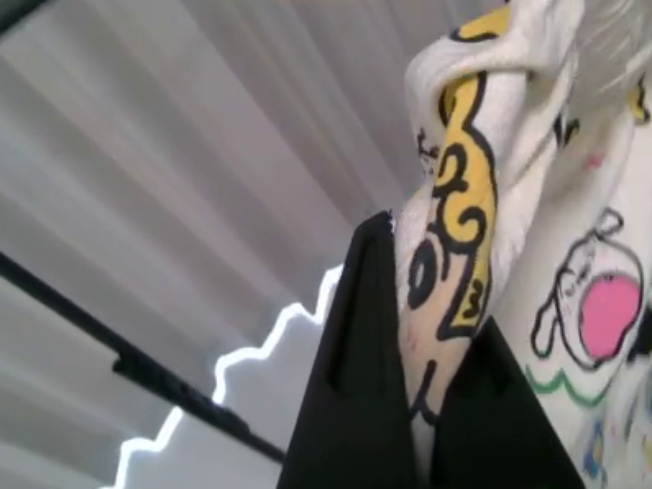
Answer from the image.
does the point at <125, 315> sit further than 300 cm away from the lens
Write 1 for yes and 0 for no. 0
Can you tell if the point at <22, 92> is more than 200 cm away from the camera? Write 1 for yes and 0 for no. 0
Measure the straight-line distance from the point at <22, 92> to the point at <125, 315>. Reply in plain English. About 58 cm.
From the camera, how far is the point at <197, 350>? Reply in plain English. Roughly 154 cm.
